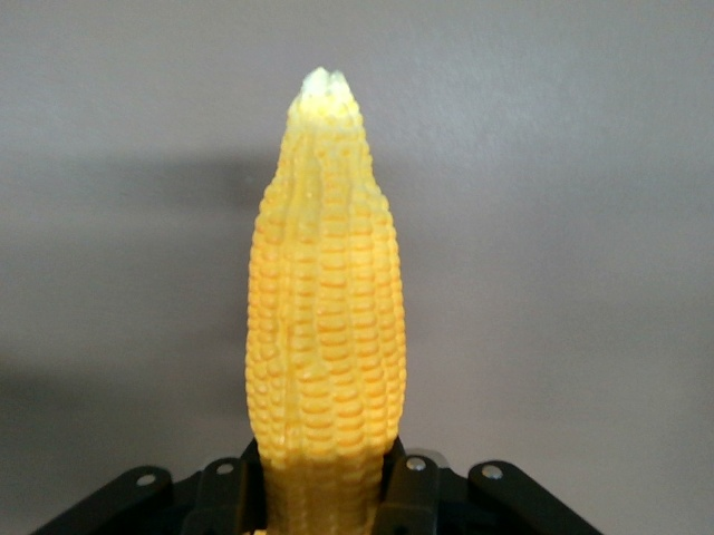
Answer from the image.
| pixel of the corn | [324, 312] |
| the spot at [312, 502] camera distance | 0.119 metres |
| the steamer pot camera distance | no steamer pot visible |
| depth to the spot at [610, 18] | 0.232 metres |
